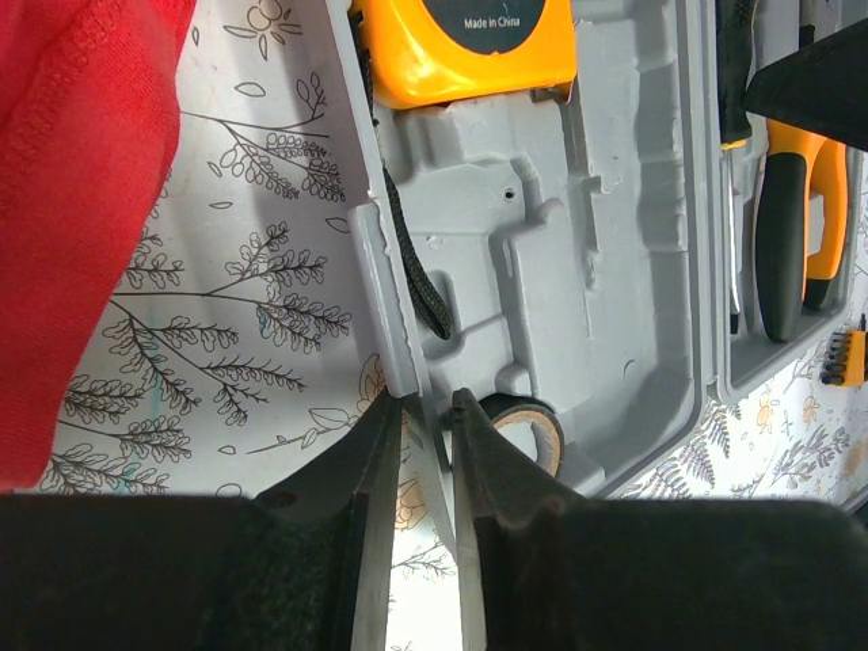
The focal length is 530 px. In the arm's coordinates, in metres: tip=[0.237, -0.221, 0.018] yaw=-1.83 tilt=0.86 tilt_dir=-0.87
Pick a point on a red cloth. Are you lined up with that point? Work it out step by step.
Red cloth: pixel (88, 105)
Going straight down, the gripper lands at: (424, 398)
Offset right in the picture: about -0.074 m
Offset up in the picture: about 0.067 m
Picture right, in the arm's axes = (cos(yaw), sin(yaw)) = (cos(-1.83), sin(-1.83)) = (-0.256, -0.967)
Picture up, in the arm's axes = (-sin(yaw), cos(yaw)) = (0.967, -0.256)
Move = offset right * picture right + offset up * picture up = -0.074 * (-0.256, -0.967) + 0.067 * (0.967, -0.256) = (0.084, 0.054) m
Goal = tip + move = (0.237, -0.221) + (0.084, 0.054) = (0.321, -0.167) m
Distance to move = sqrt(0.084^2 + 0.054^2) = 0.100 m
Lined up (within 0.02 m)? 0.100 >= 0.02, so no
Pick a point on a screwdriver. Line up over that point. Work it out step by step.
Screwdriver: pixel (730, 41)
Going straight down, the gripper lands at: (424, 398)
Offset right in the picture: about 0.118 m
Offset up in the picture: about 0.112 m
Picture right, in the arm's axes = (cos(yaw), sin(yaw)) = (cos(-1.83), sin(-1.83)) = (-0.256, -0.967)
Picture up, in the arm's axes = (-sin(yaw), cos(yaw)) = (0.967, -0.256)
Move = offset right * picture right + offset up * picture up = 0.118 * (-0.256, -0.967) + 0.112 * (0.967, -0.256) = (0.078, -0.143) m
Goal = tip + move = (0.237, -0.221) + (0.078, -0.143) = (0.315, -0.364) m
Distance to move = sqrt(0.078^2 + (-0.143)^2) = 0.163 m
Lined up before moving (within 0.02 m)? 0.163 >= 0.02, so no
